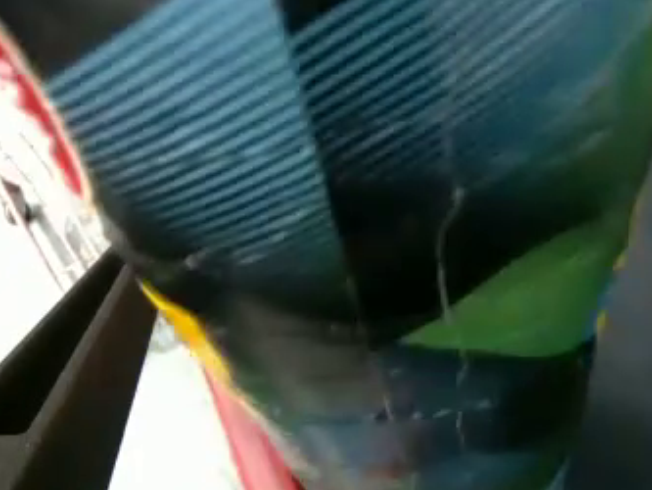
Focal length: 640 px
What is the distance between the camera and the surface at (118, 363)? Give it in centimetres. The z-distance from the camera to the surface at (118, 363) is 9.9 cm.
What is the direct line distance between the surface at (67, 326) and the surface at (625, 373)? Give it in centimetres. As the crow flies, the surface at (67, 326) to the surface at (625, 373) is 16.0 cm.
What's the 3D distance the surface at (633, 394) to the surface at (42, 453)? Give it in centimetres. The 3D distance between the surface at (633, 394) and the surface at (42, 453) comes to 16.4 cm.
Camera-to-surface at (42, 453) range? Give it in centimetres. From the lens, the surface at (42, 453) is about 7.7 cm away.
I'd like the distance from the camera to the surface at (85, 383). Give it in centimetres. Along the camera's viewing axis, the surface at (85, 383) is 8.8 cm out.
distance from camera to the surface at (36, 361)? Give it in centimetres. Relative to the camera, the surface at (36, 361) sits at a depth of 8.9 cm.
